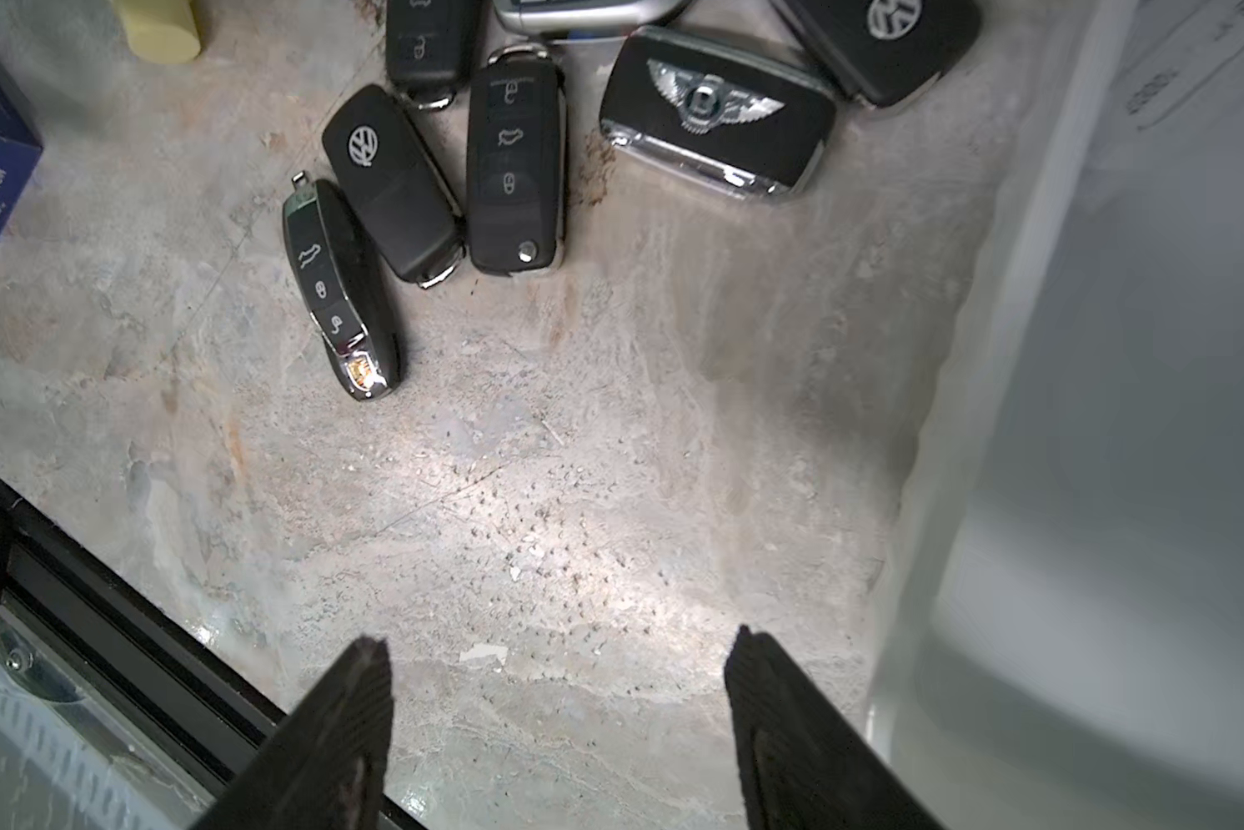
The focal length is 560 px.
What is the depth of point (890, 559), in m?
0.176
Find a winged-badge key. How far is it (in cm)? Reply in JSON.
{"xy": [714, 111], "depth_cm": 17.5}
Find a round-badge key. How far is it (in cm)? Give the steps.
Location: (393, 186)
Opposite edges: (350, 99), (442, 280)
Size in pixels = √((442 − 350)² + (280 − 99)²) = 203 px
Real size ≈ 7.3 cm
Depth = focal length × real size ÷ size in pixels = 560 × 7.3 ÷ 203 = 20.1 cm
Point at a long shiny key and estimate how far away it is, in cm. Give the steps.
Location: (340, 288)
Opposite edges: (298, 173), (385, 392)
Size in pixels = √((385 − 298)² + (392 − 173)²) = 236 px
Real size ≈ 9.2 cm
Depth = focal length × real size ÷ size in pixels = 560 × 9.2 ÷ 236 = 21.8 cm
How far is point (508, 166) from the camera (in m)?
0.197
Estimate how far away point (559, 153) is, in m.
0.195
